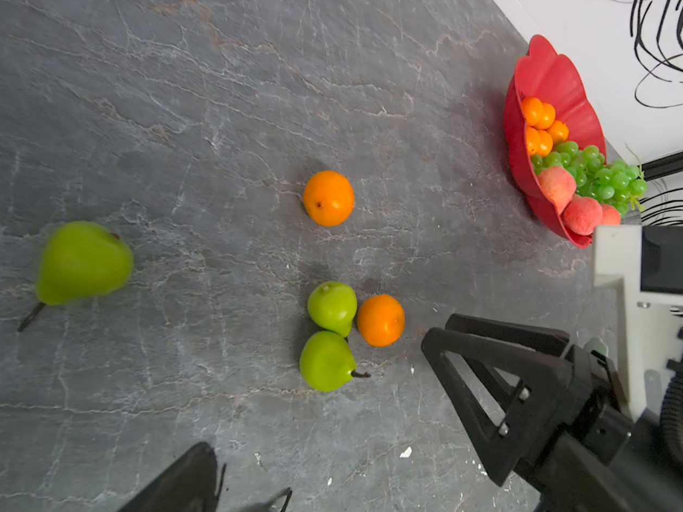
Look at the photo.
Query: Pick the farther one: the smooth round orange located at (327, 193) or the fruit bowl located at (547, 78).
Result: Of the pair the smooth round orange located at (327, 193) and the fruit bowl located at (547, 78), the one farther out is the fruit bowl.
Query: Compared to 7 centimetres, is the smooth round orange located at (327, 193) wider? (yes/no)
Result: no
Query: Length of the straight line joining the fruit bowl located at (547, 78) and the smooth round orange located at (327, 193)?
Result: The fruit bowl located at (547, 78) and the smooth round orange located at (327, 193) are 39.9 centimetres apart.
